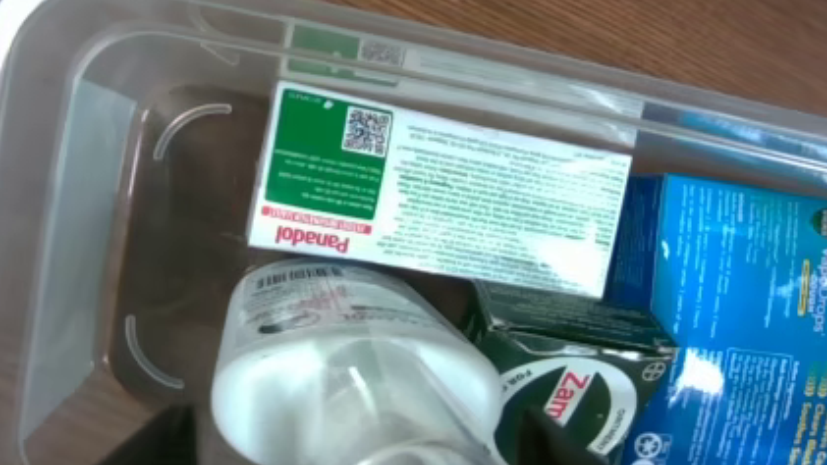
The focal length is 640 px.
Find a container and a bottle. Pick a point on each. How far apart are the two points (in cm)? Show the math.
Container: at (89, 110), depth ≈ 16.5 cm
Bottle: at (354, 387), depth ≈ 11.6 cm
Difference in the image plane ≈ 9.0 cm
Depth difference = 16.5 - 11.6 = 4.9 cm
Total distance = √(difference in the image plane² + depth difference²) = √(9.0² + 4.9²) = 10.2 cm
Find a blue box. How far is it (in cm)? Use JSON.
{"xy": [739, 261], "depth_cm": 20.7}
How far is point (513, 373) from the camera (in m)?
0.188
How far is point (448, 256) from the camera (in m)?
0.201
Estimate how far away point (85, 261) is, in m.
0.194
